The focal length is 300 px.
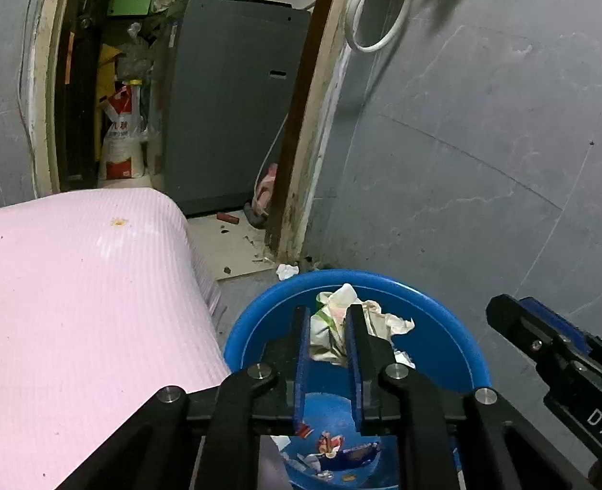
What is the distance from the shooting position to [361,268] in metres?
0.883

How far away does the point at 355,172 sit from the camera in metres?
0.842

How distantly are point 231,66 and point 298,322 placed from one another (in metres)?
1.015

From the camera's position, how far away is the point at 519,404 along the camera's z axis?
0.465 meters

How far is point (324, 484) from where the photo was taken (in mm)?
162

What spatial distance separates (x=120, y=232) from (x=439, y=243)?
636 mm

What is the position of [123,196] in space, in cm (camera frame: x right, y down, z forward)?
(-17.6, -4.7, 25.0)

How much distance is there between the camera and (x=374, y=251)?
2.701 feet

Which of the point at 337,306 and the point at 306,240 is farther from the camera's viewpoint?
the point at 306,240

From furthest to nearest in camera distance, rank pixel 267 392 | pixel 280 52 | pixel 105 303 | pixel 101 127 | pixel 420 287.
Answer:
pixel 101 127 > pixel 280 52 > pixel 420 287 > pixel 105 303 > pixel 267 392

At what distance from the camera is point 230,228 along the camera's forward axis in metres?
1.149

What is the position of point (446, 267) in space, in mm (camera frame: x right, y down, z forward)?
(338, 55, 625)

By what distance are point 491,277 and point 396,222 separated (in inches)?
11.47

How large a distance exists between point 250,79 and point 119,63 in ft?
2.696

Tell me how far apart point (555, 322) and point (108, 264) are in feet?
0.919

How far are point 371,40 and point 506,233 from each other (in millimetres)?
596

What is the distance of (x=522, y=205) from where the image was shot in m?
0.446

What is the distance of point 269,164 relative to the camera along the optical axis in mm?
1164

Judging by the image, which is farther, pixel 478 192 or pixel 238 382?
pixel 478 192

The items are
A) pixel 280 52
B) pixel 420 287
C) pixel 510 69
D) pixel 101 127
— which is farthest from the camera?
pixel 101 127

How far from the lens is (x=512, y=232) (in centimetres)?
47.4

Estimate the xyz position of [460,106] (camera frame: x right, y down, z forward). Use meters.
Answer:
(0.340, -0.301, 0.518)

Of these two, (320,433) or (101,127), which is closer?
(320,433)
